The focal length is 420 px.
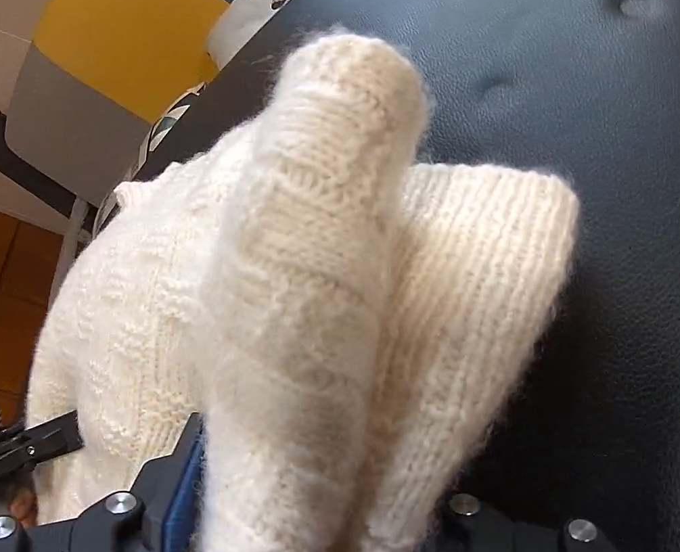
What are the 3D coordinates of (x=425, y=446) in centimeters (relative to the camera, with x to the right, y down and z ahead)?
(1.8, 3.4, 7.8)

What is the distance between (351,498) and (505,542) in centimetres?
3.4

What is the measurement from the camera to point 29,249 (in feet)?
4.845

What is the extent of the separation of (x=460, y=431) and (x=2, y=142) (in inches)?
65.00

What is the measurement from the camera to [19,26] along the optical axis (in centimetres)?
85.5

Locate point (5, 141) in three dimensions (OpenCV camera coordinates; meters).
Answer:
(-1.157, -0.515, 1.068)

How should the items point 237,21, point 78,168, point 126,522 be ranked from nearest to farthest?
1. point 126,522
2. point 237,21
3. point 78,168

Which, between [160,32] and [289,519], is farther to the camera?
[160,32]

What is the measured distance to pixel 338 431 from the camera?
76mm

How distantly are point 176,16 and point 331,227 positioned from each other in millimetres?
1059

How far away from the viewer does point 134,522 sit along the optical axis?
66mm

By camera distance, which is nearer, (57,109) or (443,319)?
(443,319)

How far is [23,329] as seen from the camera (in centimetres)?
129.5

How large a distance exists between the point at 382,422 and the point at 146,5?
110.6 cm

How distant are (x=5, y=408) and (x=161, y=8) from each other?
4.600 feet

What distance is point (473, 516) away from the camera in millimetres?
75

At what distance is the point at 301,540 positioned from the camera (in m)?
0.070

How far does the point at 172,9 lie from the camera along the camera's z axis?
2.669ft

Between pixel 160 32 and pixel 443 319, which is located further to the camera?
pixel 160 32

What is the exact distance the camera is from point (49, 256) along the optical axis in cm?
155.2

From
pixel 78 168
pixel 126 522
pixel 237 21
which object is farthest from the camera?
pixel 78 168

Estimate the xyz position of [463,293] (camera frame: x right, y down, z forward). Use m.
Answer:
(0.025, 0.003, 0.082)

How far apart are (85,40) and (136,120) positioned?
11.35 inches
